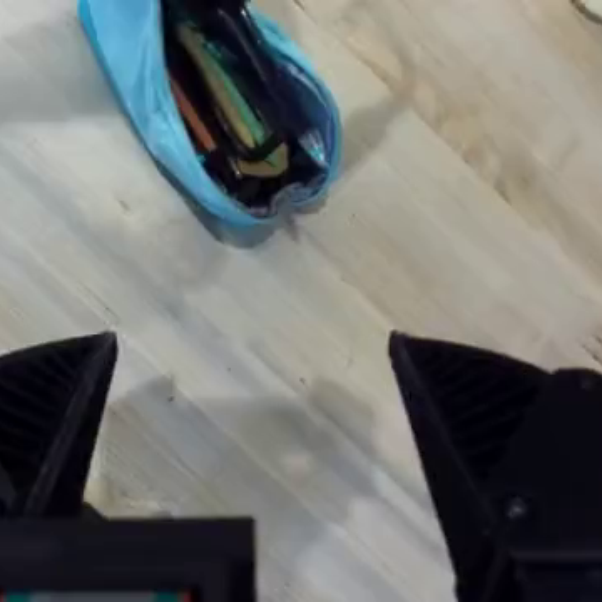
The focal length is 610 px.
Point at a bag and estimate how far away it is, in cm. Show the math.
Position in the image: (141, 124)
Edges: (140, 142), (292, 40)
Span in pixels = sqrt((292 - 140)^2 + (142 - 40)^2) = 183 px
True span: about 11.2 cm
Depth = focal length * true span / span in pixels = 610 * 11.2 / 183 = 37.3 cm
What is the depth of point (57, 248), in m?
0.436
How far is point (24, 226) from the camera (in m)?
0.435
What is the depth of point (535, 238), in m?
0.488
